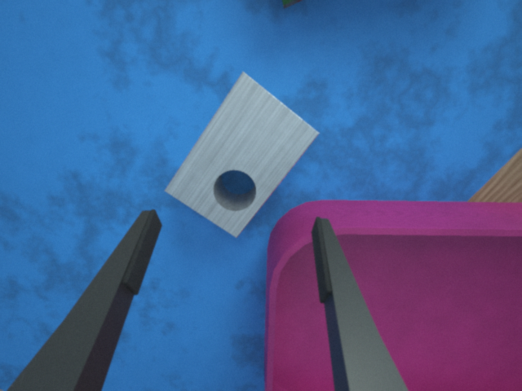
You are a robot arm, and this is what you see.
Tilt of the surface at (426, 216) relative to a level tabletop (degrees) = 90
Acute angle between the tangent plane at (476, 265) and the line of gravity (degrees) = 90
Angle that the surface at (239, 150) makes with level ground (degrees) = 0
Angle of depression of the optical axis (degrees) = 72
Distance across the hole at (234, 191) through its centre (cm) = 2.5
